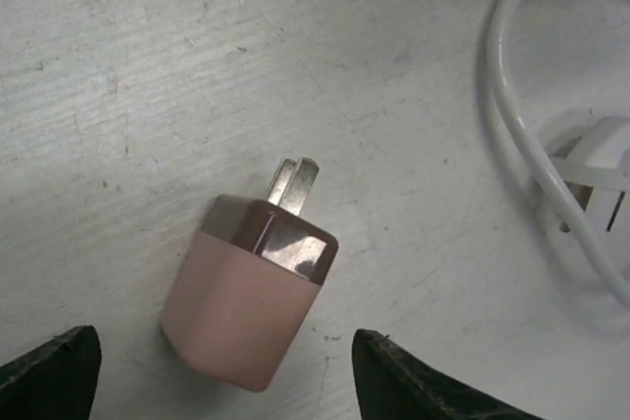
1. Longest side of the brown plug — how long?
69mm.
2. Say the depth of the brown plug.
130mm.
